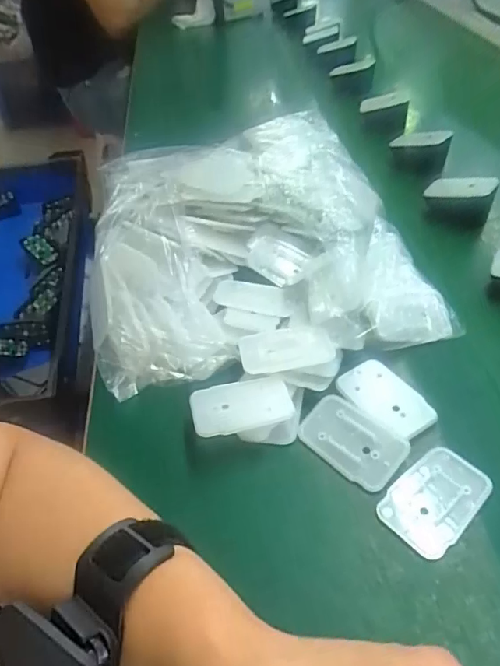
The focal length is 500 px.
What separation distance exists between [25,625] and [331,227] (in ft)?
1.102

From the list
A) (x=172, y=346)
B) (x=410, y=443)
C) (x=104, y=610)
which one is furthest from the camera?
(x=172, y=346)

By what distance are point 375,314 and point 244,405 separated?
0.408ft

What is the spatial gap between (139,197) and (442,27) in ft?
2.950

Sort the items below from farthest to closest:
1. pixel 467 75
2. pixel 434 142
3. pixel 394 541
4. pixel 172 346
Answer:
1. pixel 467 75
2. pixel 434 142
3. pixel 172 346
4. pixel 394 541

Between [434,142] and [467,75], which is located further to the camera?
[467,75]

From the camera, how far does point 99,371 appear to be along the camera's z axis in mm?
404

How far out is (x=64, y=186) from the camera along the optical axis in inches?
32.60

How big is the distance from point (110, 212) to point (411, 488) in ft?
1.214

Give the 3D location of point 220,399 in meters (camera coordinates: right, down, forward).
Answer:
(-0.021, 0.047, 0.349)

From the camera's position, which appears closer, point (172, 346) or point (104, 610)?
point (104, 610)

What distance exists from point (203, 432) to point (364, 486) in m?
0.109

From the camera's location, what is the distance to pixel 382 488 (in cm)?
31.5

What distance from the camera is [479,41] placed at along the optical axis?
99.0 cm

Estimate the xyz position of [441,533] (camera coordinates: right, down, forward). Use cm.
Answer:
(11.3, 11.8, 29.5)

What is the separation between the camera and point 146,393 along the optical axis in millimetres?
389

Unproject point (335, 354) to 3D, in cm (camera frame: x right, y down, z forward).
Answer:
(6.4, 1.6, 37.3)

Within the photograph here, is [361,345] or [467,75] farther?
[467,75]

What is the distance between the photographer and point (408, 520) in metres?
0.302

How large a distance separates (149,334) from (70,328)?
1.376ft

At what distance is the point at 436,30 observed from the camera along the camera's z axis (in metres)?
1.047

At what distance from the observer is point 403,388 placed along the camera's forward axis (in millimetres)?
359

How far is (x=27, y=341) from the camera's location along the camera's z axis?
0.644 meters
